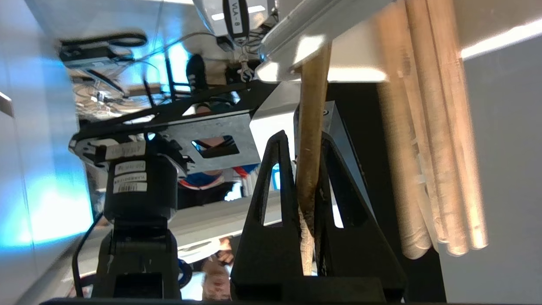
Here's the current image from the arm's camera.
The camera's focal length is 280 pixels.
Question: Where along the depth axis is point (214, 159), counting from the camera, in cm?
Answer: 40.5

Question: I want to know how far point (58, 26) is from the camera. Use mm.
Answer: 1105

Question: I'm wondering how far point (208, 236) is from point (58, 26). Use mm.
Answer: 1004

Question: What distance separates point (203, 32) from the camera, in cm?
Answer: 129.8

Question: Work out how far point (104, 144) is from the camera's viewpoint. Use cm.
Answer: 33.9

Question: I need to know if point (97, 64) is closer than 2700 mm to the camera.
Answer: yes

